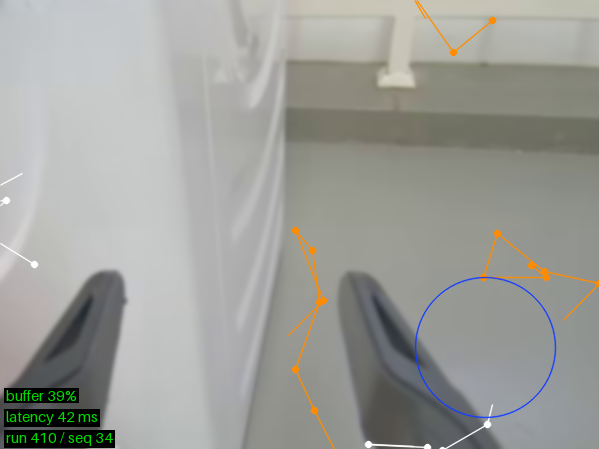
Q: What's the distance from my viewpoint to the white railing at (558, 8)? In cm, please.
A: Roughly 108.5 cm from the viewpoint.
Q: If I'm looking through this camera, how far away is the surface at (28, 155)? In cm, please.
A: About 27.4 cm from the camera.
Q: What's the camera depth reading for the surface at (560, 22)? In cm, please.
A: Roughly 118.5 cm.
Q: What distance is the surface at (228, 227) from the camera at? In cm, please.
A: Somewhere near 37.2 cm.
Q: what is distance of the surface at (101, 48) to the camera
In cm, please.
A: The depth is 22.8 cm.
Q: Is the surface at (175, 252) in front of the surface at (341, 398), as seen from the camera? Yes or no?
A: Yes.
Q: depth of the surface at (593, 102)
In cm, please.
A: 111.4 cm.
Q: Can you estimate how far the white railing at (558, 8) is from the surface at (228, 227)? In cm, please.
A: Looks like 96.7 cm.
